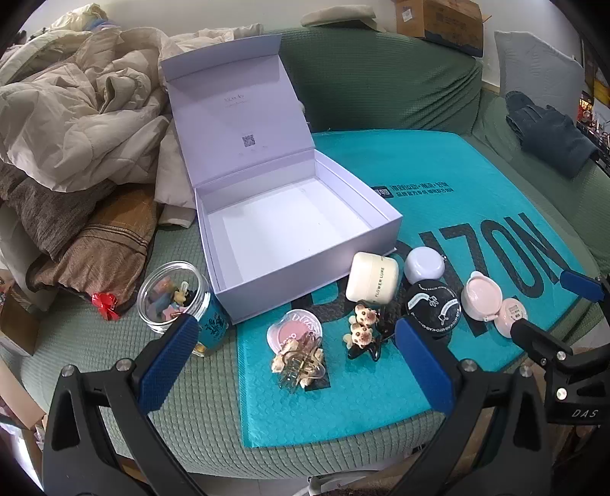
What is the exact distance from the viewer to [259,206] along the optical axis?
1.170 ft

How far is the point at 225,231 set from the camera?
32.4 cm

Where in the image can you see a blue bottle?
(214, 324)

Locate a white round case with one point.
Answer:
[425, 263]

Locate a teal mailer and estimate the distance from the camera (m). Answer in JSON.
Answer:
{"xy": [458, 198], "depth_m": 0.357}

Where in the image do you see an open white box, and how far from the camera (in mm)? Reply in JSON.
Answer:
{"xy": [297, 229], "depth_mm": 314}

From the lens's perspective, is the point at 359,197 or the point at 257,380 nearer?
the point at 257,380

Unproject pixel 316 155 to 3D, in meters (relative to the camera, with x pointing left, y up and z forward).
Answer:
(-0.027, 0.160, 0.373)

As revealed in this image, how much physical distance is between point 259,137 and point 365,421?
0.401m

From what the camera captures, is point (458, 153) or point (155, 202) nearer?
point (155, 202)

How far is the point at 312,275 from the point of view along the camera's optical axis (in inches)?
9.21

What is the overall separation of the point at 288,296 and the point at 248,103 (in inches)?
12.07

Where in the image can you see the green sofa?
[381,76]

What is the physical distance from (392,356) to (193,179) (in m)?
0.354

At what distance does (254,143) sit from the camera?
343 millimetres

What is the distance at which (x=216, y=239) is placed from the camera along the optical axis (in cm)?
31.4

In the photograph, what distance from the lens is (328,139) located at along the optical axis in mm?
537

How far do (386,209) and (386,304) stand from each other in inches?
4.46

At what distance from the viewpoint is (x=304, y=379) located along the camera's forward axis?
0.187m

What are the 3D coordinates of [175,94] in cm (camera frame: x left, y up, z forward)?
(20.1, 25.0, 27.3)

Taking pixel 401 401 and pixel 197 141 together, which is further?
pixel 197 141

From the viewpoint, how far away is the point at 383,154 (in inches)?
18.37

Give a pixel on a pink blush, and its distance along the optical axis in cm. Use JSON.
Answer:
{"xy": [294, 332], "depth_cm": 21.9}
